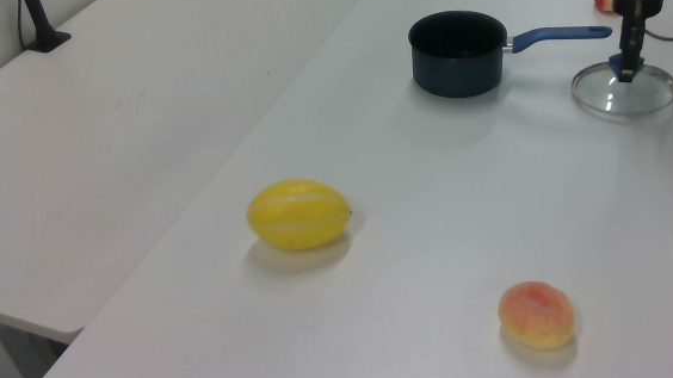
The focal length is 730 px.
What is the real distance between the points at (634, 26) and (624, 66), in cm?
6.4
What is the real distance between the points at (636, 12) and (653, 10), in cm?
2.5
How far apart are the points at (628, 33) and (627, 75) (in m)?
0.081
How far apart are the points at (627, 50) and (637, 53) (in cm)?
1.6
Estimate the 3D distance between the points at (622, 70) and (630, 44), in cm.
8.3
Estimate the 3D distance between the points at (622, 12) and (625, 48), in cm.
5.5
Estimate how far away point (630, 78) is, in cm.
117.1
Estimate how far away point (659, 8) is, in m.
1.101
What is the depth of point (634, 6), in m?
1.091
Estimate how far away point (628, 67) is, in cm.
113.8
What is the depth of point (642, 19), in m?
1.102
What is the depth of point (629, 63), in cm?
113.7
